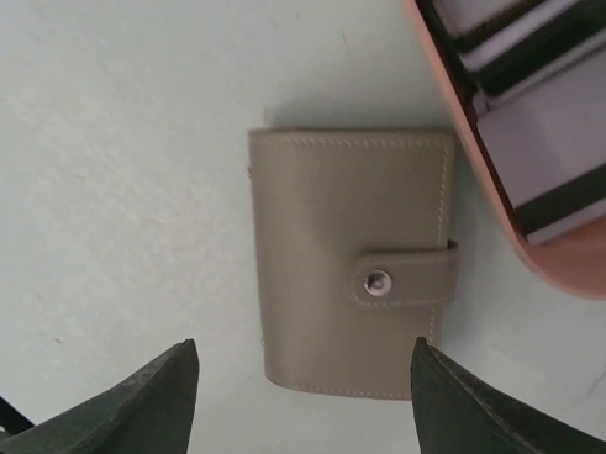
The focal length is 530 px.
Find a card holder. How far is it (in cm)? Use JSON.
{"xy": [352, 188], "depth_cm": 19.0}
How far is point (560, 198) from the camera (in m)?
0.19
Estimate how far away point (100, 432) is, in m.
0.09
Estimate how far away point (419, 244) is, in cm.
19.3
